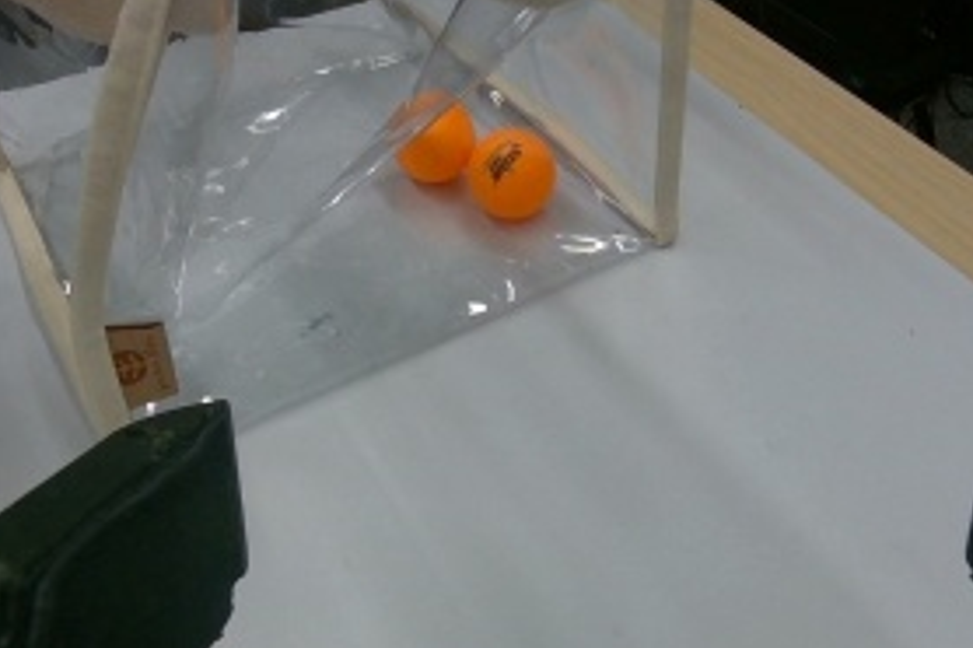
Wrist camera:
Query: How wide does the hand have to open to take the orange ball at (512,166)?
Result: ~3.9 centimetres
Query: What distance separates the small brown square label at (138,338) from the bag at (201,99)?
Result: ~19.8 centimetres
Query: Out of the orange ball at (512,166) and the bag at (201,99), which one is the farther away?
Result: the bag
